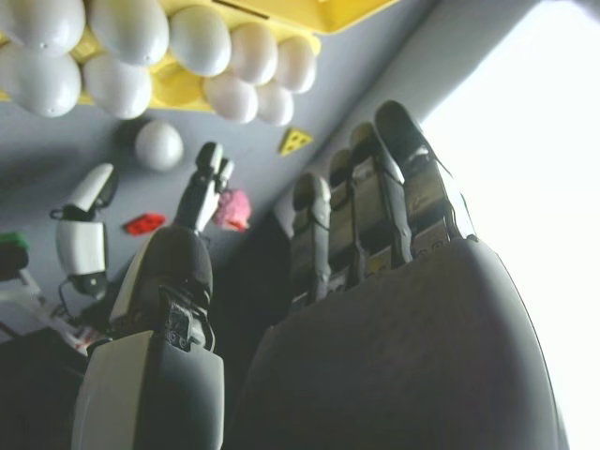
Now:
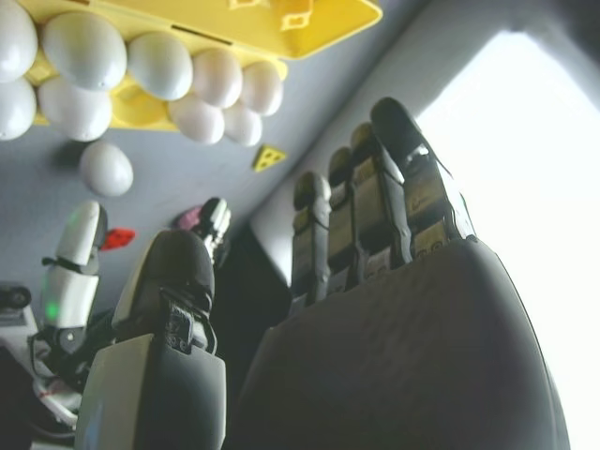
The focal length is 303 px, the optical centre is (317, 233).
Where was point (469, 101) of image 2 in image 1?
[506, 76]
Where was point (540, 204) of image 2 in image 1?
[581, 183]
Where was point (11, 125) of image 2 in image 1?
[59, 102]
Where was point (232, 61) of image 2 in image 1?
[269, 36]
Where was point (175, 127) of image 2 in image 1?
[210, 106]
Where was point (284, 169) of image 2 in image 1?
[309, 153]
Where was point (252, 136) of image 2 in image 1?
[284, 115]
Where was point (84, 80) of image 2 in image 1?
[129, 54]
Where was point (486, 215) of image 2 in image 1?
[521, 195]
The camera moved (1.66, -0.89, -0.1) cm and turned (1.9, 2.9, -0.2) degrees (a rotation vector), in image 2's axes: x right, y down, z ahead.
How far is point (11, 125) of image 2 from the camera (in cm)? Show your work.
In image 1: (59, 102)
Lens distortion: too large to triangulate
Estimated depth ≈ 16.3 cm
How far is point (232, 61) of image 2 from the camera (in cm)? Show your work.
In image 1: (269, 36)
Lens distortion: small
Corrected for the turn = (269, 36) rotated by (-1.9, -2.9, 0.2) degrees = (255, 48)
Parallax in x = 255 − 232 = 23 px
Pixels from centre = 255 − 317 = -62 px
Depth = (focal length × move right − pixels from centre × move ahead) ÷ parallax = (303 × 1.66 − (-62) × (-0.1)) ÷ 23 = (502.98 − 6.2) ÷ 23 = 496.78 ÷ 23 = 21.6 cm
